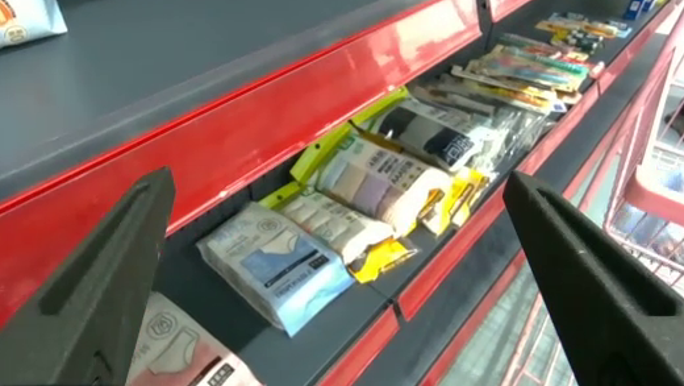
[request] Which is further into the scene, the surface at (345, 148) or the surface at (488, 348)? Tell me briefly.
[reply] The farther one is the surface at (488, 348).
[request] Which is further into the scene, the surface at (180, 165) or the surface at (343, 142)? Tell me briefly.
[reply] The farther one is the surface at (343, 142).
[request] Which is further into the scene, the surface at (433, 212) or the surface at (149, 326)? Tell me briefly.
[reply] The farther one is the surface at (433, 212).
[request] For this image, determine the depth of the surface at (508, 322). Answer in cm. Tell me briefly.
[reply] Depth: 112.1 cm.
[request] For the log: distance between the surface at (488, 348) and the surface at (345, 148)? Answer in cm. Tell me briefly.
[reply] 65.7 cm or so.
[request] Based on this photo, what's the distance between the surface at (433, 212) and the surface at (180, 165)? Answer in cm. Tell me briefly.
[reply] They're about 55.9 cm apart.
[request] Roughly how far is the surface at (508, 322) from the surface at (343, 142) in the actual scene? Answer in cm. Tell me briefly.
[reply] It's about 69.3 cm.
